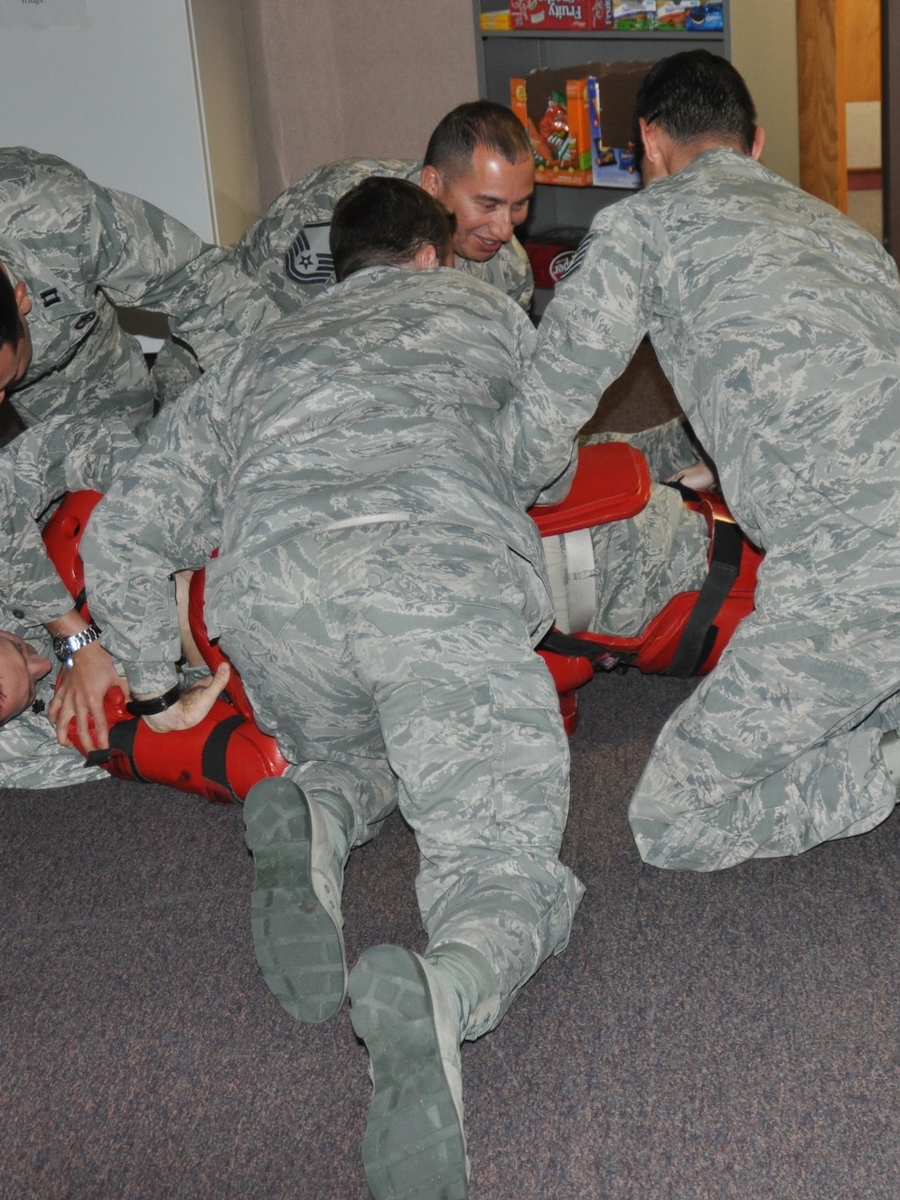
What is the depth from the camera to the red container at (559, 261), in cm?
497.3
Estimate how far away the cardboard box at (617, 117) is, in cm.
458.6
